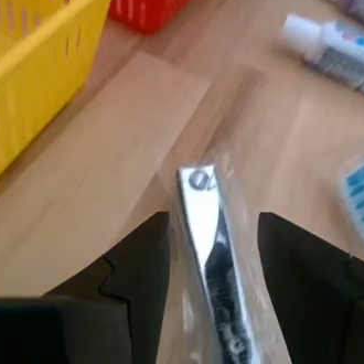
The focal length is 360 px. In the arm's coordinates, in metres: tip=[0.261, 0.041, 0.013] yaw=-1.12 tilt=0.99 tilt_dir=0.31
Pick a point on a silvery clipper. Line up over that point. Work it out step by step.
Silvery clipper: at (215, 282)
Spot straight below the gripper: (202, 253)
Error right in the picture: about 0.005 m
Error up in the picture: about -0.009 m
Picture right, in the arm's axes = (cos(yaw), sin(yaw)) = (cos(-1.12), sin(-1.12)) = (0.436, -0.900)
Picture up, in the arm's axes = (-sin(yaw), cos(yaw)) = (0.900, 0.436)
Move = error right * picture right + error up * picture up = 0.005 * (0.436, -0.900) + (-0.009) * (0.900, 0.436) = (-0.006, -0.008) m
New position = tip + move = (0.261, 0.041) + (-0.006, -0.008) = (0.255, 0.033) m
Distance to move = sqrt((-0.006)^2 + (-0.008)^2) = 0.010 m
Lined up already (within 0.02 m)? 0.010 < 0.02, so yes
